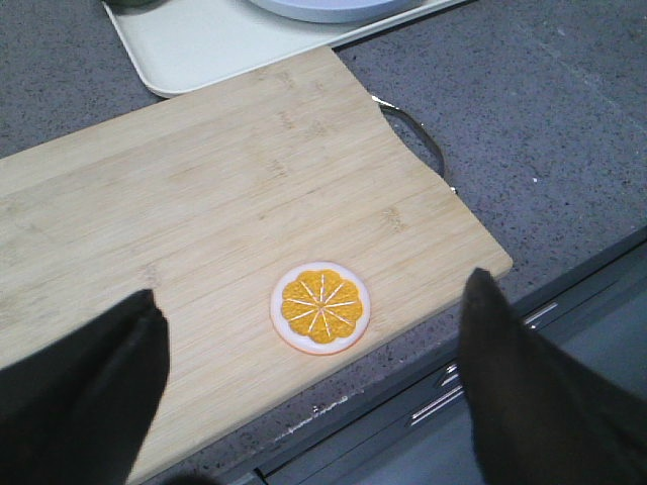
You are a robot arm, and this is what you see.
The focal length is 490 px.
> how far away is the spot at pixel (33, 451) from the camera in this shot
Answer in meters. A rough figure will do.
0.07
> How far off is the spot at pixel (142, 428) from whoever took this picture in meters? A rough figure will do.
0.10
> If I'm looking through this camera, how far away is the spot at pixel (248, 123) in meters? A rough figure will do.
0.37
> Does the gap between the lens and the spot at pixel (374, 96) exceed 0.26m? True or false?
true
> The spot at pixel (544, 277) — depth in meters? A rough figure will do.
0.32
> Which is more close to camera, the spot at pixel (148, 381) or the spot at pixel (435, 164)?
spot at pixel (148, 381)
